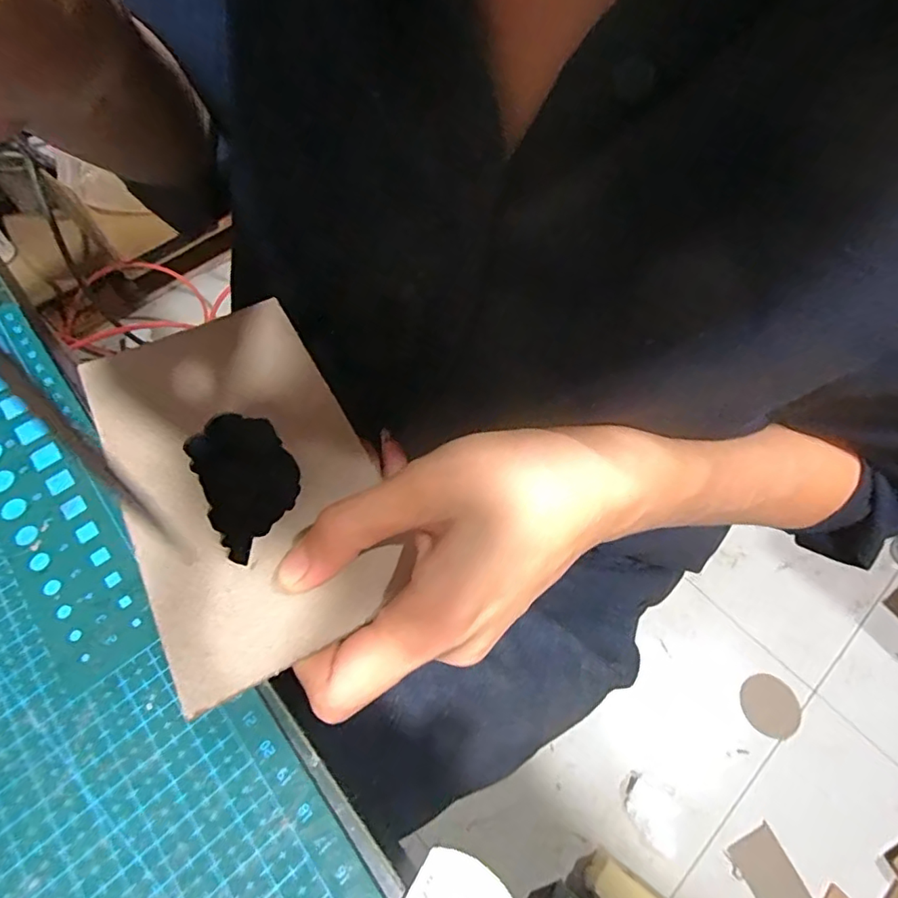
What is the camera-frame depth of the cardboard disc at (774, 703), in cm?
87.0
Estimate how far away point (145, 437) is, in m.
0.207
